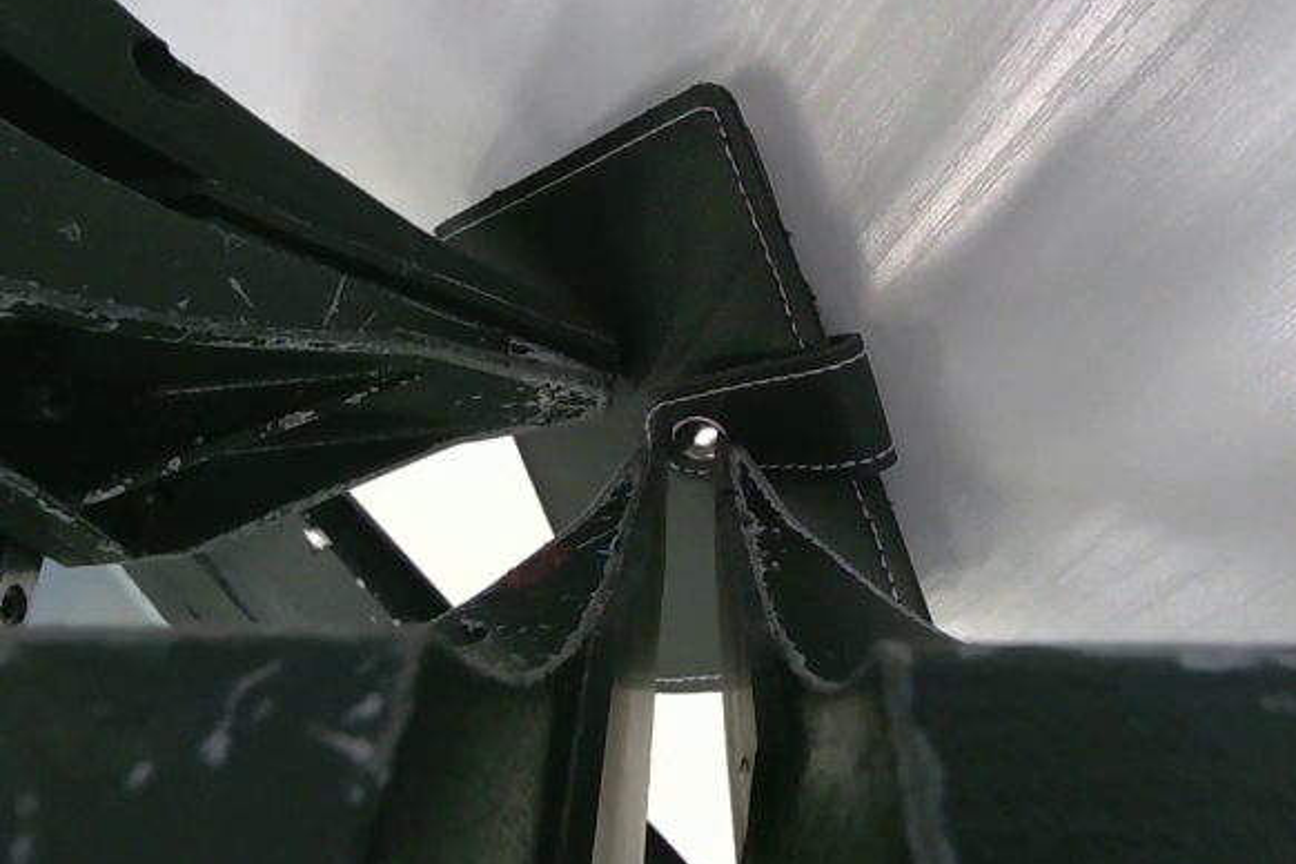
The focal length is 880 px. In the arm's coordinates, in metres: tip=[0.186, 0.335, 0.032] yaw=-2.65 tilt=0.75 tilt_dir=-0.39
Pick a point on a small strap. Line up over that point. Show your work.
Small strap: pixel (804, 410)
Going straight down, the gripper lands at: (704, 454)
Gap right in the picture: about 0.017 m
Gap up in the picture: about 0.011 m
Picture right, in the arm's axes = (cos(yaw), sin(yaw)) = (cos(-2.65), sin(-2.65)) = (-0.882, -0.472)
Picture up, in the arm's axes = (-sin(yaw), cos(yaw)) = (0.472, -0.882)
Move = gap right * picture right + gap up * picture up = 0.017 * (-0.882, -0.472) + 0.011 * (0.472, -0.882) = (-0.010, -0.018) m
Target = tip + move = (0.186, 0.335) + (-0.010, -0.018) = (0.176, 0.317) m
Distance to move = sqrt((-0.010)^2 + (-0.018)^2) = 0.021 m
Lined up before the move (within 0.02 m)? 0.021 >= 0.02, so no
